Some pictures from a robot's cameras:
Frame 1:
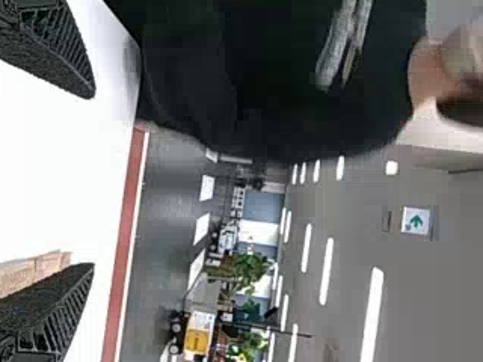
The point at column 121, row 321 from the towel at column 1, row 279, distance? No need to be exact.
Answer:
311 centimeters
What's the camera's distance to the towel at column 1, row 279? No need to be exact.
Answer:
33 centimeters
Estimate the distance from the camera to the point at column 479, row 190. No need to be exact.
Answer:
248 centimeters
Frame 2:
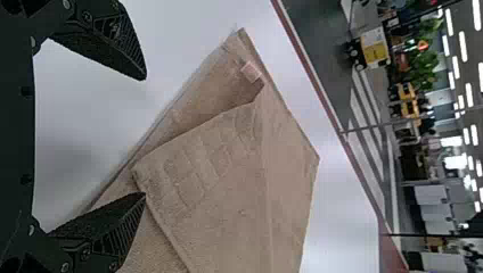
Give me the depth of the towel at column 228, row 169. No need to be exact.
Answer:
31 centimeters
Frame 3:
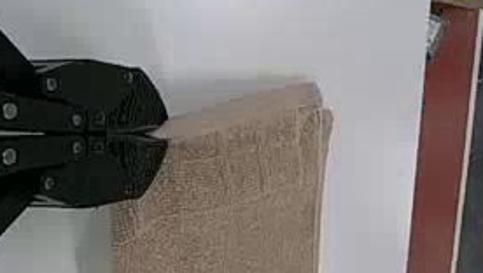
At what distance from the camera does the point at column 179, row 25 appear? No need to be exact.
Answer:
22 centimeters
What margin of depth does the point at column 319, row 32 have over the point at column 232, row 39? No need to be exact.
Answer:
4 centimeters
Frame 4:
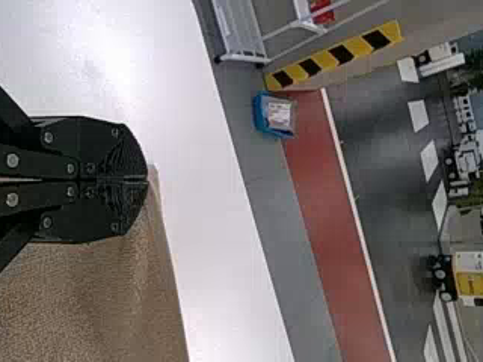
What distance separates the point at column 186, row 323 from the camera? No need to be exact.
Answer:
30 centimeters
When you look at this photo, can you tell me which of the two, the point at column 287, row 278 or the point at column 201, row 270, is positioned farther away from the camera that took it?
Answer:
The point at column 287, row 278
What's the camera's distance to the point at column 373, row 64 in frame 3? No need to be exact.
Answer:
32 centimeters
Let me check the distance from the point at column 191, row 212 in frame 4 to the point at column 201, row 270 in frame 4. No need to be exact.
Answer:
6 centimeters
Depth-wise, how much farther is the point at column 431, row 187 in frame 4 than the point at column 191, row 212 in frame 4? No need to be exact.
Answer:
565 centimeters
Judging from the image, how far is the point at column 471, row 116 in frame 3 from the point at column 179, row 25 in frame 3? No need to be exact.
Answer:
286 centimeters
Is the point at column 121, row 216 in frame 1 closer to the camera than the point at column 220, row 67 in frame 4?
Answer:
No
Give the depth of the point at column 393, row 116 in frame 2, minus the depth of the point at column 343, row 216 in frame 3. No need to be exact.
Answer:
735 centimeters
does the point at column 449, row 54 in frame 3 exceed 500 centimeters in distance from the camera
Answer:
No
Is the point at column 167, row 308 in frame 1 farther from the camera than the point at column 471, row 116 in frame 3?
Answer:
Yes
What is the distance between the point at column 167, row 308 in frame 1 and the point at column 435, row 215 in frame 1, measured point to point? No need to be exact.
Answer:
388 centimeters
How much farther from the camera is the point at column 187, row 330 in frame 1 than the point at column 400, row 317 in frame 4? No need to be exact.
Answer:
204 centimeters
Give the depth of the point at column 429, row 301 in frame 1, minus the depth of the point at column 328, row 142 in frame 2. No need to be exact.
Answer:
228 centimeters
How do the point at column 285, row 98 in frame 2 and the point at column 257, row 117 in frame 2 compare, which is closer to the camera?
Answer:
The point at column 257, row 117 in frame 2
